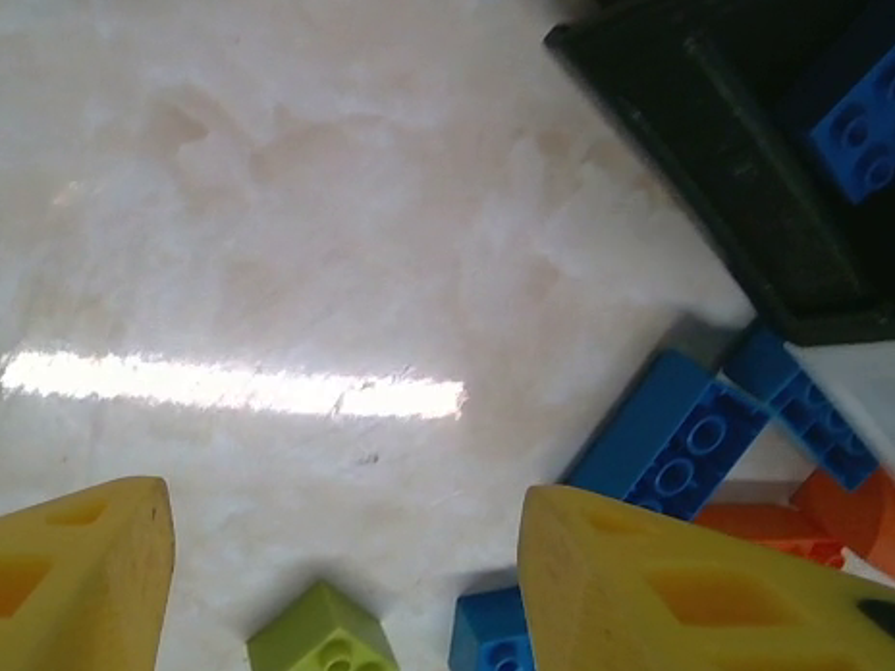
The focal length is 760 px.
**If the end effector wanted to touch the small lime-green square brick located at (323,648), how should it shift along each of its own axes, in inches? A rough figure will do.**
It's 0 inches left, 5 inches down and 3 inches forward.

**How far would my fingertips travel in a straight line to get to the blue lego located at (683,429), in inches? A rough figure will do.**
Around 6 inches, I'd say.

**How far sideways must you move the gripper to be aligned with the small blue square brick located at (760,365), in inches? A rough figure will do.**
It's 5 inches right.

**Teleop check — nudging the hand 2 inches forward, would it still be short of the small blue square brick located at (760,365)?**
yes

